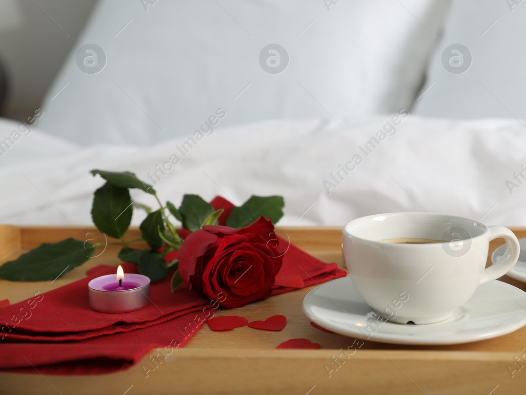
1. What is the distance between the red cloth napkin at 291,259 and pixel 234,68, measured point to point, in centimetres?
57.7
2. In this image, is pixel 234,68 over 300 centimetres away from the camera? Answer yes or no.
No.
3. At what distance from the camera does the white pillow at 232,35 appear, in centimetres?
129.0
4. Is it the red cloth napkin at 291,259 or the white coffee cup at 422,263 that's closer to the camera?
white coffee cup
